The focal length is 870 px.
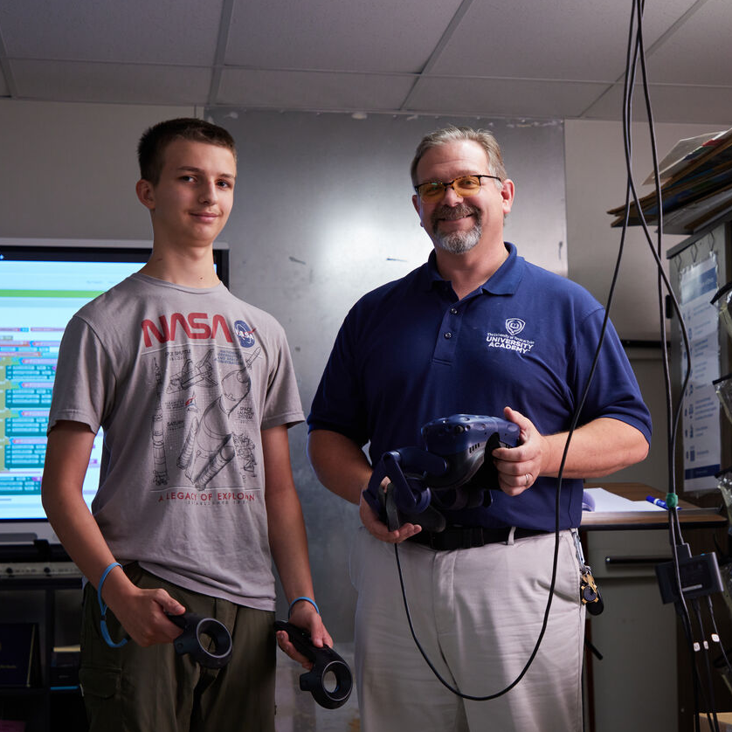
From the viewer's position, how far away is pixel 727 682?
249 cm

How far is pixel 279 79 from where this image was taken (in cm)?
319

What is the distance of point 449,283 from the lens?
5.76ft

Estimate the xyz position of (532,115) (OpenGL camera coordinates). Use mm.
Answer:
(684, 1029, -3570)

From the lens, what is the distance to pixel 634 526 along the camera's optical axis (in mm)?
2516

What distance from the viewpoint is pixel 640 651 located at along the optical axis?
273 centimetres

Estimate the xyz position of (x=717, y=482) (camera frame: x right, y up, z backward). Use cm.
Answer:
(111, -37, -273)

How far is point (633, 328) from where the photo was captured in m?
3.47

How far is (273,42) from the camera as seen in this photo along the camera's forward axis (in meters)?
2.91

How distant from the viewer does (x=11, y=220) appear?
326 centimetres

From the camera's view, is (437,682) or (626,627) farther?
(626,627)

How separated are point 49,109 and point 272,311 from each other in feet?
3.77

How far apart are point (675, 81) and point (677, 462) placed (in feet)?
4.68

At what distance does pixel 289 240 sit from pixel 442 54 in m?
0.90

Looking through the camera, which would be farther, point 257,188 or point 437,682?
point 257,188

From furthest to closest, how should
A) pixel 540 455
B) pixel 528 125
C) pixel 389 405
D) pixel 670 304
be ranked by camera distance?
1. pixel 528 125
2. pixel 670 304
3. pixel 389 405
4. pixel 540 455

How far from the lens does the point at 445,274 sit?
1791 mm

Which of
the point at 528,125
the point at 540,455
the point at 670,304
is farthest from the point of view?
the point at 528,125

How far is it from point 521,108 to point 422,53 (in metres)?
0.66

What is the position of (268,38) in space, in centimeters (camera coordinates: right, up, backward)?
(-32, 109, -289)

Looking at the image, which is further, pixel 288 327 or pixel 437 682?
pixel 288 327

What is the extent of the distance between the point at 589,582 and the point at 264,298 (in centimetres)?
204

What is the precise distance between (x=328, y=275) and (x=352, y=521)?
0.96 metres
